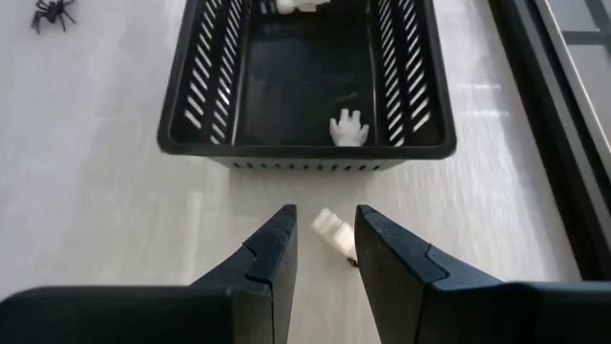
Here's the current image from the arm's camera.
(1) What direction, left or right, puts the gripper in line with the black spider at (50, 14)?
A. left
B. right
Solution: A
(2) How much does the wrist need to advance for the fingertips to be even with the black spider at (50, 14)?
A. 8.6 cm
B. 13.9 cm
Solution: B
(3) In this wrist-cam shot, should you move up or down to point straight at the black spider at (50, 14)?
A. up
B. down
Solution: A
